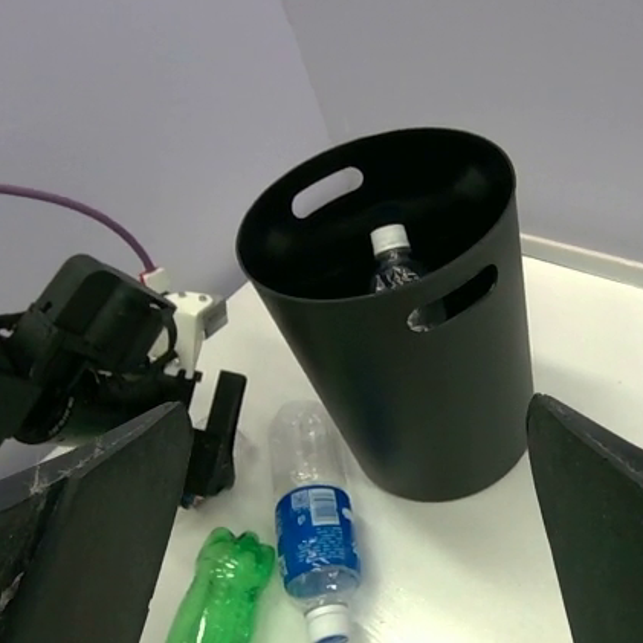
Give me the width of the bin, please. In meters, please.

0.167

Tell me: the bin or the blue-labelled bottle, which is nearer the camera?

bin

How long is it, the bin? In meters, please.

0.295

